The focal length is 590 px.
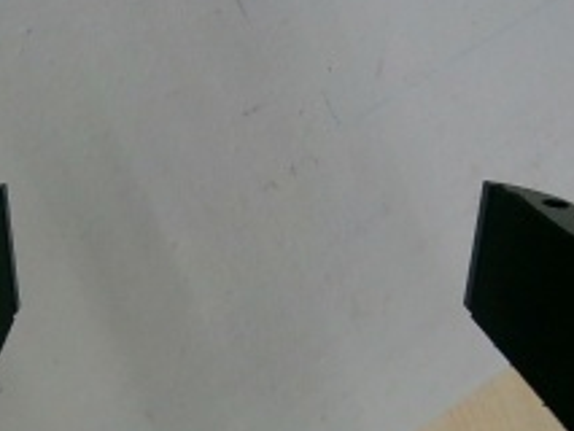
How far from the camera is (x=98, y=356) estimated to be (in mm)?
197

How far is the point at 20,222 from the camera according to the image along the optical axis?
18.2 centimetres

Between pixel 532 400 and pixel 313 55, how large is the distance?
7.31 inches

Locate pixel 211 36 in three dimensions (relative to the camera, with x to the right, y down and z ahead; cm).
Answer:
(-2.7, -6.3, 20.1)

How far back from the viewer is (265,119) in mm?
212

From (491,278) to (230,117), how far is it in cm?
12.2

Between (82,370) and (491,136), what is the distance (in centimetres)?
18.2

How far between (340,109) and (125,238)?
93 mm

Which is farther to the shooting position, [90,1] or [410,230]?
[410,230]

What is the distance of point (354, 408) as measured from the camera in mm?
239

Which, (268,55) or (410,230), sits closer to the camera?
(268,55)

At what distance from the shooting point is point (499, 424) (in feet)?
0.935

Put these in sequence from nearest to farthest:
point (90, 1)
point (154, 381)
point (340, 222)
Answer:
point (90, 1) < point (154, 381) < point (340, 222)

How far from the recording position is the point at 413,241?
0.242 meters

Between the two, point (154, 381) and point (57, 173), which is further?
point (154, 381)

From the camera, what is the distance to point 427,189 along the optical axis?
0.793ft

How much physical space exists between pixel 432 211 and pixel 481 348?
0.202 feet

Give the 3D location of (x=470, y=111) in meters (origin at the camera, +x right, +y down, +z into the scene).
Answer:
(0.071, -0.041, 0.246)

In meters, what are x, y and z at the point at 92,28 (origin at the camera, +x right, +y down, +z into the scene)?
(-0.065, -0.063, 0.185)

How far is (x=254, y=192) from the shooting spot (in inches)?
8.41

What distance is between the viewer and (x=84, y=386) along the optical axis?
196 millimetres

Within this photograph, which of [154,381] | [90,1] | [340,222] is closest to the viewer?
[90,1]

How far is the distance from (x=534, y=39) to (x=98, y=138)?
18.0 cm
